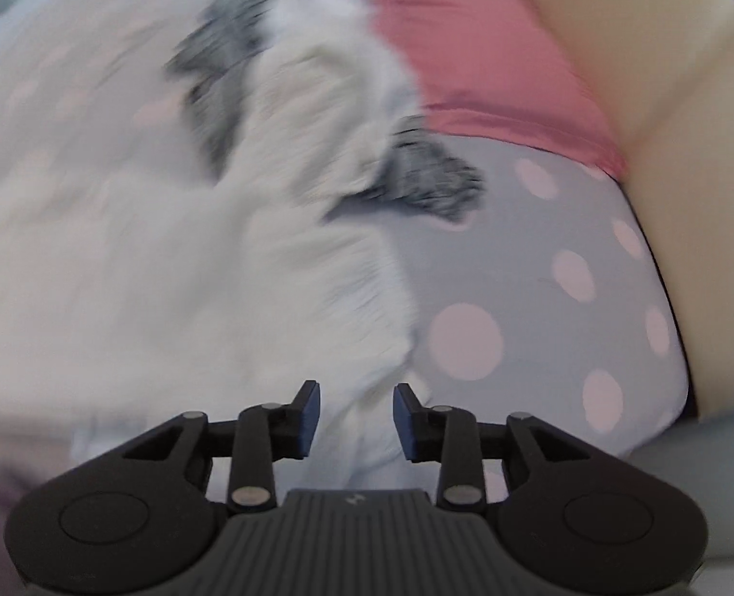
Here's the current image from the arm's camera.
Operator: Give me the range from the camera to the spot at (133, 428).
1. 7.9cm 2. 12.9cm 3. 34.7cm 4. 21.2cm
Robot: 4. 21.2cm
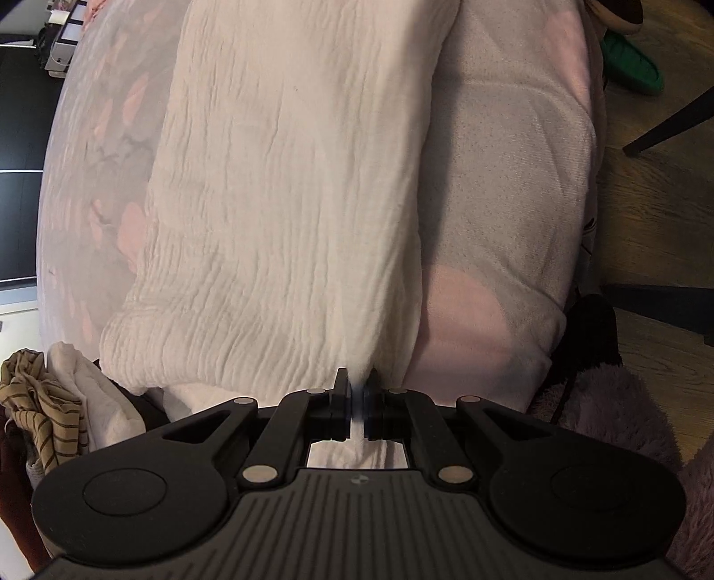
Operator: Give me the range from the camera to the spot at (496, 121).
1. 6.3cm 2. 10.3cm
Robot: 2. 10.3cm
